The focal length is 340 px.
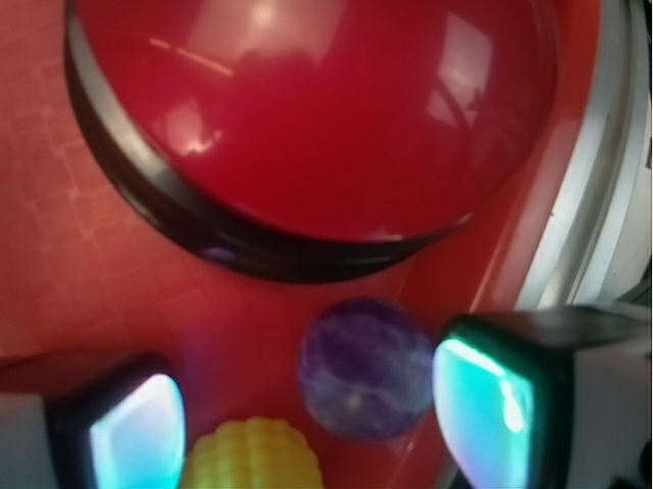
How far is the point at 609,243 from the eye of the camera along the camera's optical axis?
0.273 ft

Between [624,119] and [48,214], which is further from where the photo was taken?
[624,119]

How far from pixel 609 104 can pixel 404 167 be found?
3.24 inches

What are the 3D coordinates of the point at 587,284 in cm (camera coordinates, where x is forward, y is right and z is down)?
(8.1, 7.1, 0.9)

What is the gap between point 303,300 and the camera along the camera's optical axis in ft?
0.24

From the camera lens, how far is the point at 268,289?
7.2 centimetres

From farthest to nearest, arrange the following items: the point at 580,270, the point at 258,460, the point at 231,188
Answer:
1. the point at 580,270
2. the point at 258,460
3. the point at 231,188

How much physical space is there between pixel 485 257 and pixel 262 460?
0.199 feet

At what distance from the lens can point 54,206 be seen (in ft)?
0.20

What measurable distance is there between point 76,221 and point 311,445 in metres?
0.07

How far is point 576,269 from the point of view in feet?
0.27

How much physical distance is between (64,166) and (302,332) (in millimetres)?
58

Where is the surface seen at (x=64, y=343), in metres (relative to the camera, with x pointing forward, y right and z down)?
(0.063, -0.048, 0.018)

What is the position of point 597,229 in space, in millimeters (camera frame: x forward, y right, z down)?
(83, 76, -5)

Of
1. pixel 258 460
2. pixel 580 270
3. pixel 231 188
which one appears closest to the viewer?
pixel 231 188

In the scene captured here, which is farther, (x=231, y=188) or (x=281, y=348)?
(x=281, y=348)

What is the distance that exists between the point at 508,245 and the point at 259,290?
54 mm

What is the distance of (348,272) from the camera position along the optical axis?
0.211 ft

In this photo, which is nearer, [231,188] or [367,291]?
[231,188]

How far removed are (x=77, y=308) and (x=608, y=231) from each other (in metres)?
0.13

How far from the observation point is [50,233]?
0.06 m

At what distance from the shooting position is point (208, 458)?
2.44 inches

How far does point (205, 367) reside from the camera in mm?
69
